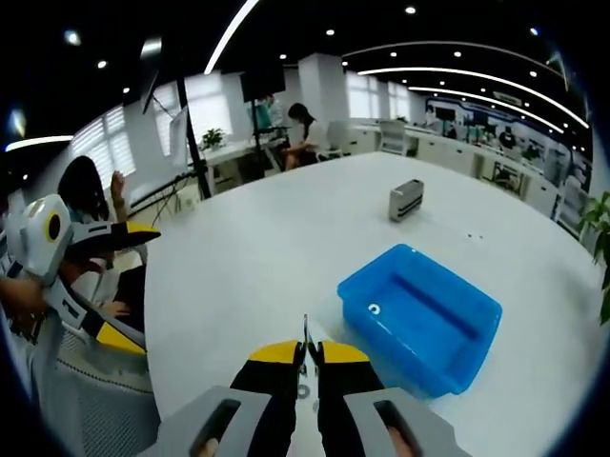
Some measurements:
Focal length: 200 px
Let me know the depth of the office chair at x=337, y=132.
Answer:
2155 millimetres.
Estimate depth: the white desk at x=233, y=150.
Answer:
The white desk at x=233, y=150 sits about 1910 millimetres away.
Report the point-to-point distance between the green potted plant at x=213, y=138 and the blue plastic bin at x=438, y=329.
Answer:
Roughly 3226 millimetres.
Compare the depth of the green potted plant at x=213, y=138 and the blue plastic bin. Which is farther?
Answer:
The green potted plant, I'd say.
